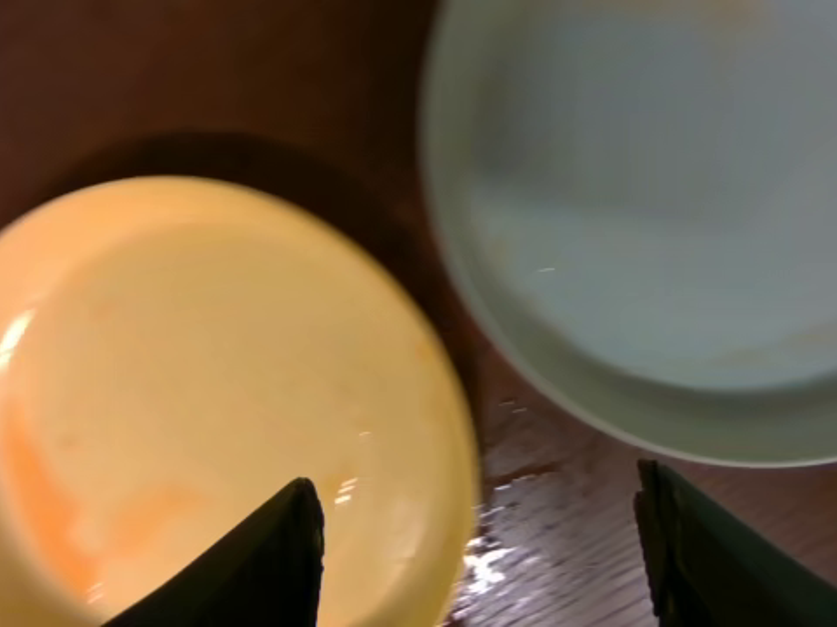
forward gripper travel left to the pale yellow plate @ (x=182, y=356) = 3.7 inches
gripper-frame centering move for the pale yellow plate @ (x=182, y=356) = Left: 3.8 inches, down: 0.8 inches
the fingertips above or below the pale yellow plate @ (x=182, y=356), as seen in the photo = Below
